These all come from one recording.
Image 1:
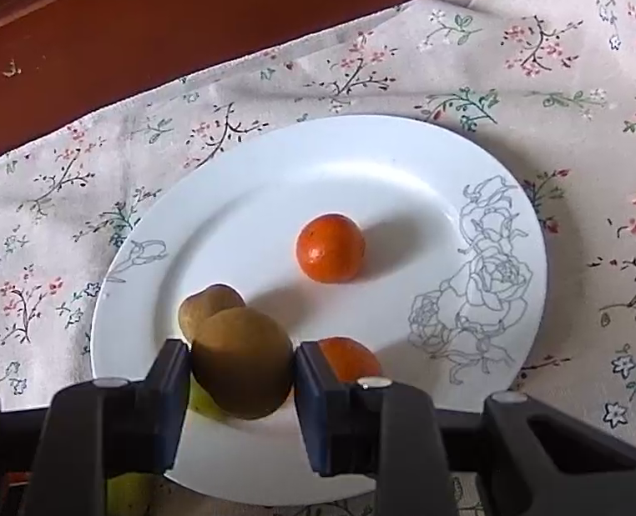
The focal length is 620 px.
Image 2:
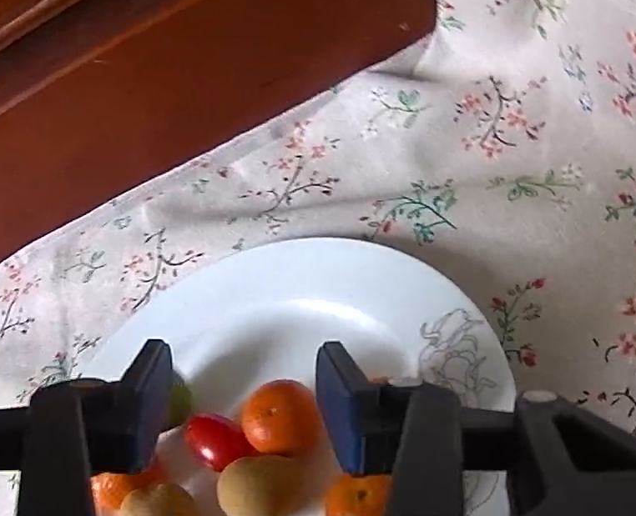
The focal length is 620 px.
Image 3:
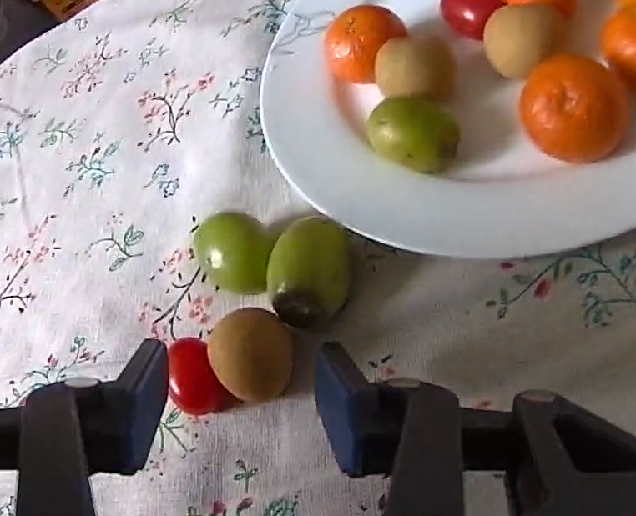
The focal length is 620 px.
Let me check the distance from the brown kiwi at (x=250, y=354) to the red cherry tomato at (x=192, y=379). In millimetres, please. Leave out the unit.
25
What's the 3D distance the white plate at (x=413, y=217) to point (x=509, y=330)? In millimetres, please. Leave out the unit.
46
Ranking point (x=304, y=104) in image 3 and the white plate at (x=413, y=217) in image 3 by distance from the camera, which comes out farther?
point (x=304, y=104) in image 3
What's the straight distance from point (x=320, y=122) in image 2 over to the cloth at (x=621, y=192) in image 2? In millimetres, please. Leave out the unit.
177
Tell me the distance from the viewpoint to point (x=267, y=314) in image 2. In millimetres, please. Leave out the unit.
281
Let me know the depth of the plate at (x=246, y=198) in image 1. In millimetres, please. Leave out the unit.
320
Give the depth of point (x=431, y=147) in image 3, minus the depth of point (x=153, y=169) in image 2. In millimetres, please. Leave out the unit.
-176
